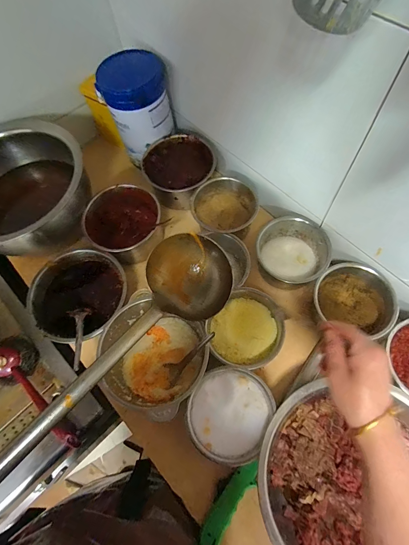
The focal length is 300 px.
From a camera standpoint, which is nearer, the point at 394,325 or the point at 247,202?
the point at 394,325

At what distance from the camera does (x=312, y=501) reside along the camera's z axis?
433 millimetres

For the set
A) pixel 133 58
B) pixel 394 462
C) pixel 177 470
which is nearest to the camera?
pixel 394 462

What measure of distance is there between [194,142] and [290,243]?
301 mm

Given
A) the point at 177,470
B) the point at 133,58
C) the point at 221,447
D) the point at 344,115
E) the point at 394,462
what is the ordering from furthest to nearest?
1. the point at 133,58
2. the point at 177,470
3. the point at 221,447
4. the point at 344,115
5. the point at 394,462

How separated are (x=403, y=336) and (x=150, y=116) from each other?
62.7 centimetres

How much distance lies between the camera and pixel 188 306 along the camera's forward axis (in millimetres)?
436

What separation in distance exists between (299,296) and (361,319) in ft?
0.381

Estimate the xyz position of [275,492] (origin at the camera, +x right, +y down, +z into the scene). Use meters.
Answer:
(0.111, 0.341, 0.448)

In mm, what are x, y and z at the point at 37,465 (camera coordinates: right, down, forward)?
(-309, 357, 547)

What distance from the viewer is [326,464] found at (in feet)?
1.462

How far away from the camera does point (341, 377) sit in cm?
30.1

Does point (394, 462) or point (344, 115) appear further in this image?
point (344, 115)

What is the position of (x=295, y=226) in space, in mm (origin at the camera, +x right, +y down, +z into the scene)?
(182, -91, 586)

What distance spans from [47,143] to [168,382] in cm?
59.7

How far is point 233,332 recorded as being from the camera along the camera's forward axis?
0.513 meters

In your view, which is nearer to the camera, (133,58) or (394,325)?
(394,325)

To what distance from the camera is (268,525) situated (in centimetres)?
38.7

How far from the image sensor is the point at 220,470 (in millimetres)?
476

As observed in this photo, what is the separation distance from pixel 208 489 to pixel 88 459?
3.131 ft

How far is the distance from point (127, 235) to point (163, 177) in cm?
14.8

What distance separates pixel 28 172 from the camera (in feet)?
2.311

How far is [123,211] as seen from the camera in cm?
64.4
